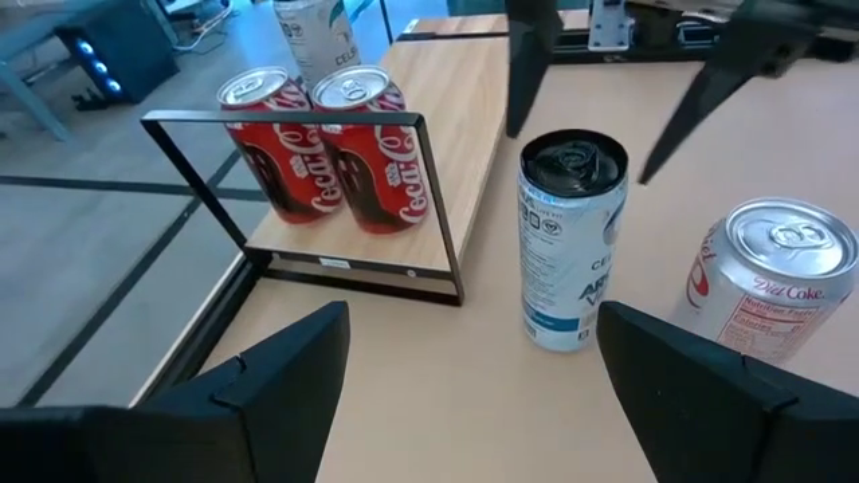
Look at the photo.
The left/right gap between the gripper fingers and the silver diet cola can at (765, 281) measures 153 millimetres right.
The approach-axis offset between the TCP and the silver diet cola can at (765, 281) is 96 millimetres.
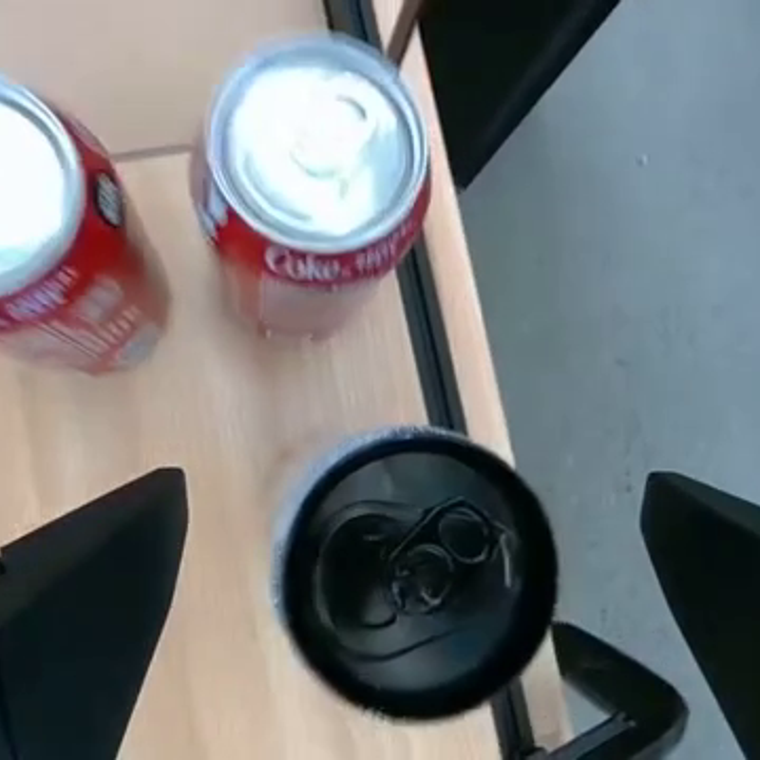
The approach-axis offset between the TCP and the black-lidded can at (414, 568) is 5 millimetres.
